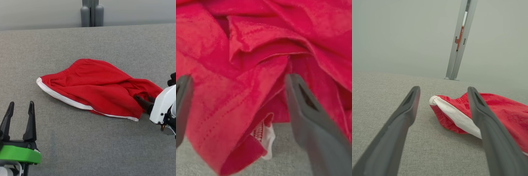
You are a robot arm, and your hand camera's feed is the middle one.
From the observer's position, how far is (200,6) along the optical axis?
149 mm

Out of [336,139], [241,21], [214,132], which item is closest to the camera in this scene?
[336,139]

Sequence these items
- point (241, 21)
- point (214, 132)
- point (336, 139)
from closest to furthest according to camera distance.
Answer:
point (336, 139) → point (214, 132) → point (241, 21)

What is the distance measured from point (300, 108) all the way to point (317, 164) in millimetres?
20

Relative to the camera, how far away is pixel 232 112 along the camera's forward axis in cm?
12.2

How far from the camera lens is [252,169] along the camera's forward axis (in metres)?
0.168

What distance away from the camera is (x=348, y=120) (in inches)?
5.34

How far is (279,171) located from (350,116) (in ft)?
0.199

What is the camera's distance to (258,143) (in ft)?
0.451

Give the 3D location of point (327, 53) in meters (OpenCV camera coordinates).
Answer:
(0.035, -0.019, 0.133)

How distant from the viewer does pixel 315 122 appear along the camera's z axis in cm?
8.5

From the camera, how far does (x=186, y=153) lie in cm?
18.8

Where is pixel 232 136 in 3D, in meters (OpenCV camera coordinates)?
(-0.016, 0.025, 0.120)

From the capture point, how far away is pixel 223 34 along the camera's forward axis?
0.140 m

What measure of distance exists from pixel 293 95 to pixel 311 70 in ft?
0.144

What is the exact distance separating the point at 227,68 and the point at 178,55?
3.1 cm

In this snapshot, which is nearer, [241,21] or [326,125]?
[326,125]

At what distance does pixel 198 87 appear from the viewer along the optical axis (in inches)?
5.00

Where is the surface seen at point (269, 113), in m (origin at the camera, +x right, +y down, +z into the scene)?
(0.003, 0.015, 0.139)

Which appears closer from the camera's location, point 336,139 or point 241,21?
point 336,139

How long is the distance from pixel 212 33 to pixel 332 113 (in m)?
0.083

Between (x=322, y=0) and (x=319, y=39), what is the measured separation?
0.021 m

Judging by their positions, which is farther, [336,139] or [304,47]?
[304,47]
